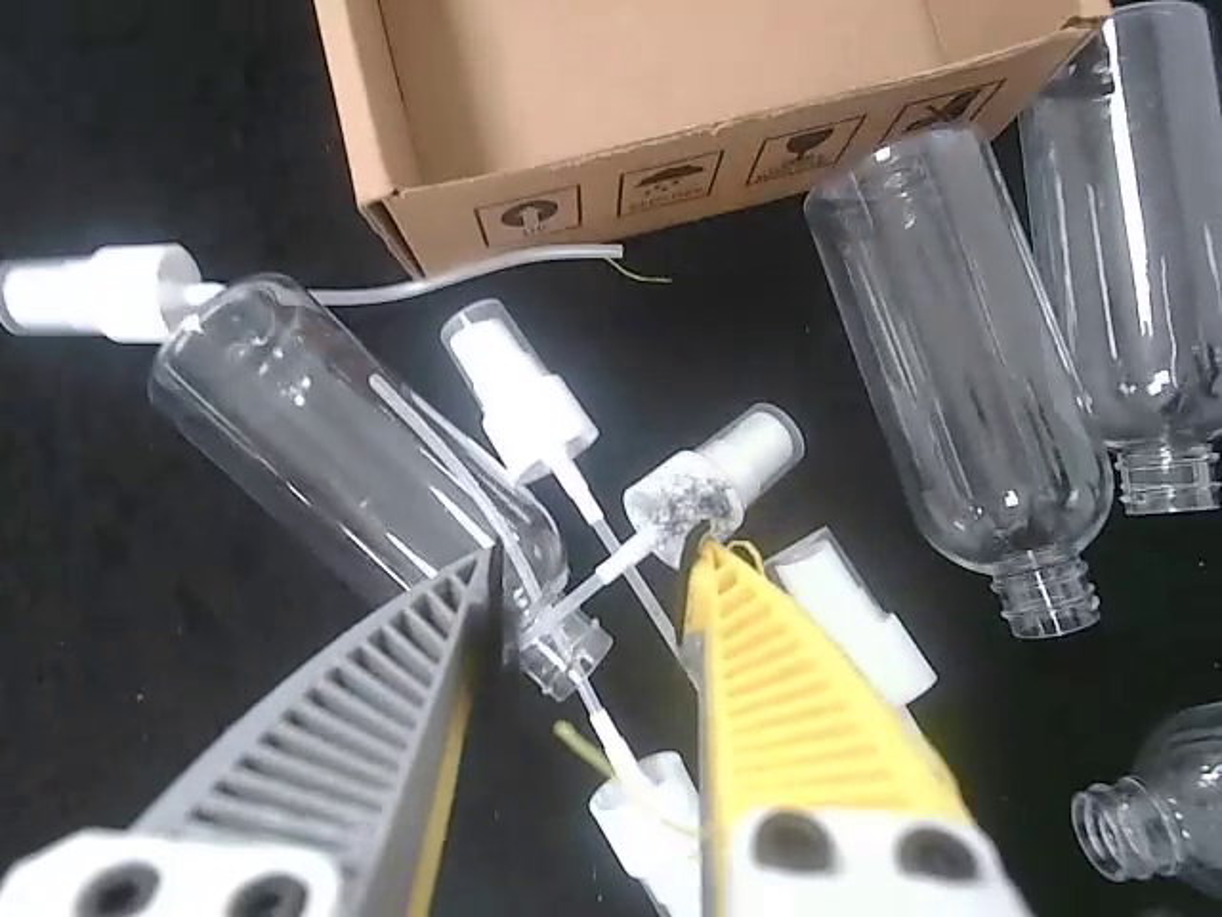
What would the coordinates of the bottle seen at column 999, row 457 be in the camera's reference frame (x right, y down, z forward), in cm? 8.9, 0.2, 18.9
